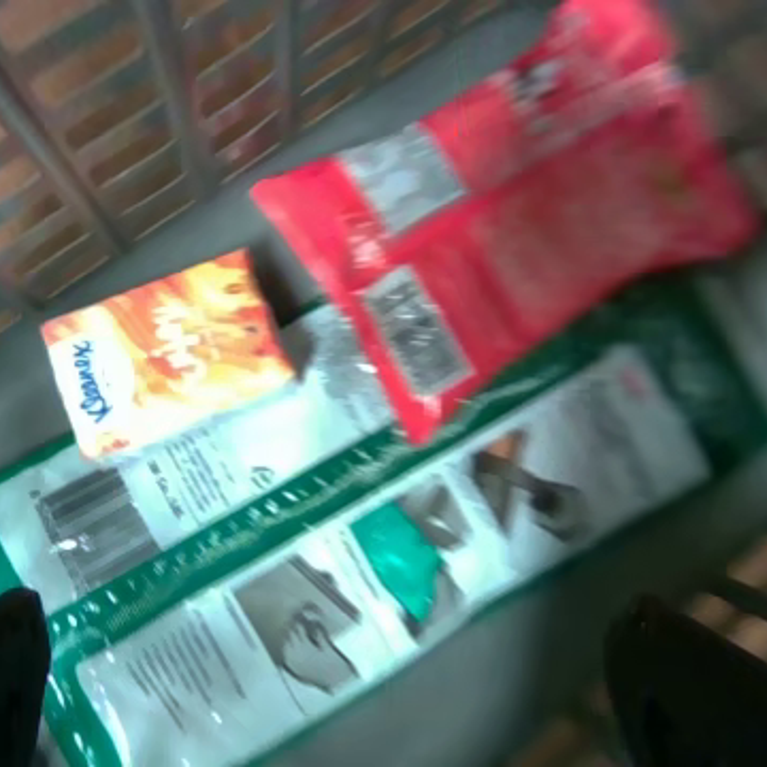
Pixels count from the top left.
Counting pixel rows from the top of the image, which of the pale green packet at pixel 278,610 or the barcode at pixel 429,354 has the higher row index? Format: JSON

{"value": "the pale green packet"}

Which of the barcode or the pale green packet at pixel 278,610 has the larger y coordinate if y increases upward in the image? Format: JSON

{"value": "the barcode"}

If a detector's box slid from the pale green packet at pixel 278,610 onto the barcode by mistake, did it slide left or right? Format: JSON

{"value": "right"}

Loading items starting from the right side of the image, is the pale green packet at pixel 278,610 loaded before or after the barcode? Format: JSON

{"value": "after"}

